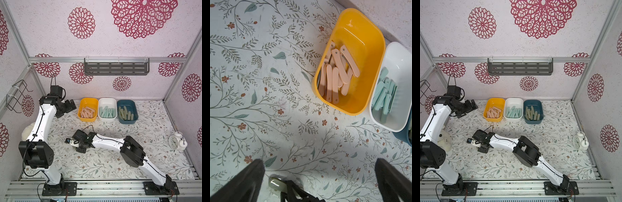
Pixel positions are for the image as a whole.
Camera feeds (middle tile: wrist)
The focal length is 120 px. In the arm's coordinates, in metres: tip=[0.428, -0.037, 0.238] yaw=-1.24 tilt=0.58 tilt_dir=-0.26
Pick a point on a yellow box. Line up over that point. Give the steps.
Yellow box: at (363, 35)
Spot straight below the gripper: (292, 119)
Error right in the picture ≈ 0.211 m
Error up in the picture ≈ 0.234 m
Picture right, in the arm's axes = (cos(yaw), sin(yaw)) = (cos(-1.24), sin(-1.24)) = (0.325, -0.946)
Picture up, in the arm's axes = (-sin(yaw), cos(yaw)) = (0.946, 0.325)
Move = error right × picture right + error up × picture up = 0.211 × (0.325, -0.946) + 0.234 × (0.946, 0.325) = (0.290, -0.124) m
Target = tip + move = (0.428, -0.037) + (0.290, -0.124) = (0.718, -0.161) m
Distance to move = √(0.290² + (-0.124)²) = 0.315 m
Already lined up (within 0.02 m)? 0.315 ≥ 0.02, so no
